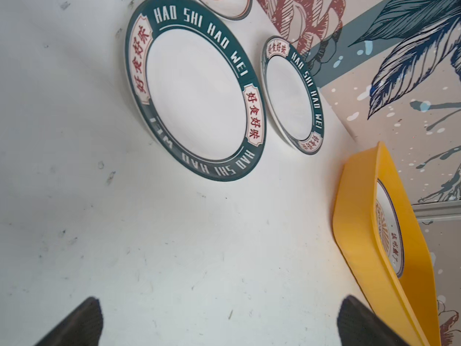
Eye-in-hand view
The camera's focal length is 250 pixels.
If the yellow plastic bin at (371, 177) swapped spots with whatever lies at the centre of the frame, would the yellow plastic bin at (371, 177) head left or right?
Left
The yellow plastic bin at (371, 177) would vanish from the frame earliest under a pan in which direction, right or left?
Left
